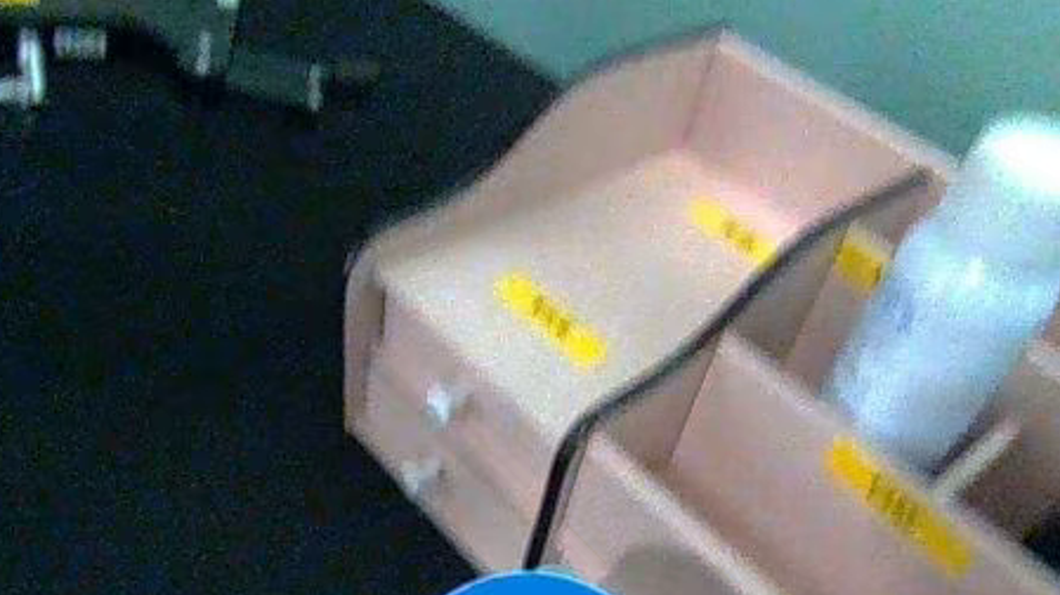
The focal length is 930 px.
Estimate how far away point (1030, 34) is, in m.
0.407
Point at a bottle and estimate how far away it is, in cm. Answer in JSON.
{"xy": [973, 282], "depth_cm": 24.2}
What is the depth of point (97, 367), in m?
0.399
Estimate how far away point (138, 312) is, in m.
0.424
